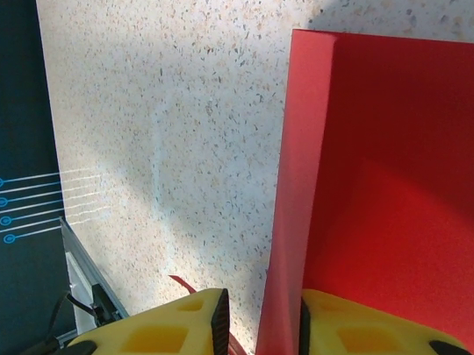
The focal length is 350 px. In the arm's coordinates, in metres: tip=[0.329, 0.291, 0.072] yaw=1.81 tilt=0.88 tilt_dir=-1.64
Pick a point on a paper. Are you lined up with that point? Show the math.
Paper: pixel (394, 183)
Where the gripper would land if lowered vertically: (355, 254)
Gap right in the image ≈ 0.011 m
Gap up in the image ≈ 0.028 m
Image right, in the arm's axes = (cos(yaw), sin(yaw)) = (cos(1.81), sin(1.81)) = (-0.237, 0.972)
Image up, in the arm's axes = (-sin(yaw), cos(yaw)) = (-0.972, -0.237)
Move = gap right * image right + gap up * image up = 0.011 * (-0.237, 0.972) + 0.028 * (-0.972, -0.237) = (-0.030, 0.004) m
Target = tip + move = (0.329, 0.291) + (-0.030, 0.004) = (0.299, 0.295) m
Distance to move = sqrt((-0.030)^2 + 0.004^2) = 0.030 m
Lined up (within 0.02 m)? 0.030 >= 0.02, so no
